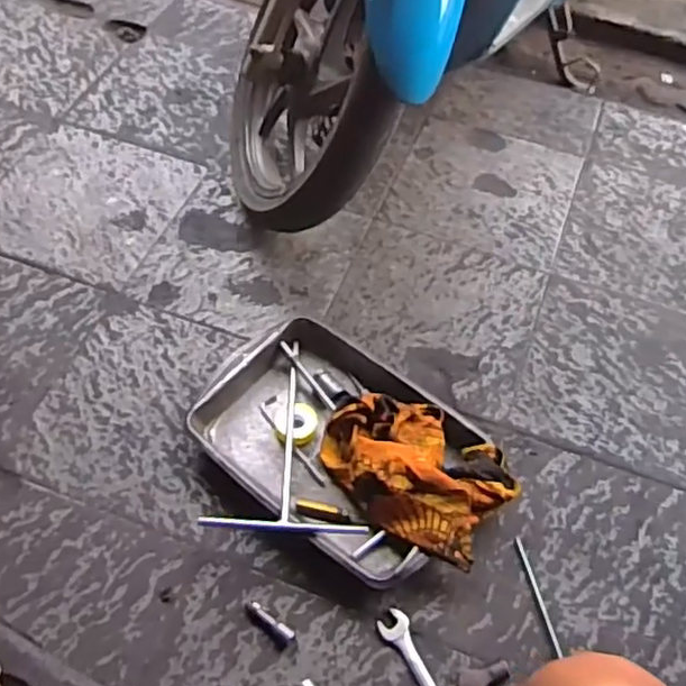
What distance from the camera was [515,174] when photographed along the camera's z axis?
1.246 m

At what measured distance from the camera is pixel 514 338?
1.053 meters

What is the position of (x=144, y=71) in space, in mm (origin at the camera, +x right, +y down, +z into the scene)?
(-366, -502, 1362)

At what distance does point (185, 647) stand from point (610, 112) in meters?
1.163

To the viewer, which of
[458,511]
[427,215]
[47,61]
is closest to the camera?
[458,511]

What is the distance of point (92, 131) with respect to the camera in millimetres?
1263

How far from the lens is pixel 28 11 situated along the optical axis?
1447mm

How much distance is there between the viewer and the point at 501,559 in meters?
0.869

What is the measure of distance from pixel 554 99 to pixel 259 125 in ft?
1.879

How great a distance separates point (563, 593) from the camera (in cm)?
84.8

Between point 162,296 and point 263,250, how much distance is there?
17.0 cm

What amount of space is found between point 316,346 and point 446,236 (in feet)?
1.023

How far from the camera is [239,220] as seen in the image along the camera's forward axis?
1.167 m

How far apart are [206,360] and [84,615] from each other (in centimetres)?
35.9

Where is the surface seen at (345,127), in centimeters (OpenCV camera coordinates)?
(0.4, -27.1, 91.5)

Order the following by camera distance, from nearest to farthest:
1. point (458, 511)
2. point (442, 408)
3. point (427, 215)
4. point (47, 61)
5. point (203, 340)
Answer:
point (458, 511) → point (442, 408) → point (203, 340) → point (427, 215) → point (47, 61)

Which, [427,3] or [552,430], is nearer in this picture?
[427,3]

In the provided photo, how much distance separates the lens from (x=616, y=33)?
1.556m

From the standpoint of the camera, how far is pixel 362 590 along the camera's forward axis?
0.845 meters

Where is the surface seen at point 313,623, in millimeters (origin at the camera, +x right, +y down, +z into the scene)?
(-33, 321, 822)

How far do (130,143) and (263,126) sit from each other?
24.5cm

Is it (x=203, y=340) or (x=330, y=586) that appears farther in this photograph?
(x=203, y=340)
